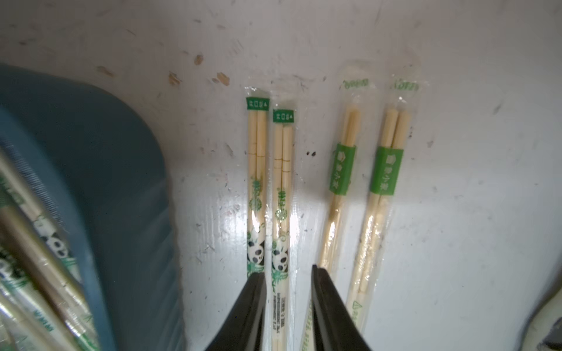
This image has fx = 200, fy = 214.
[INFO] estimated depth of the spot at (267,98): 10.7 centimeters
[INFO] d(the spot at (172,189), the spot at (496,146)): 20.2 centimeters
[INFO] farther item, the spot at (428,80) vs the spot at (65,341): The spot at (65,341)
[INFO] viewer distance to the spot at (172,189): 11.7 centimeters
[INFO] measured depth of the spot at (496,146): 12.4 centimeters
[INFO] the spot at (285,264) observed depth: 13.6 centimeters
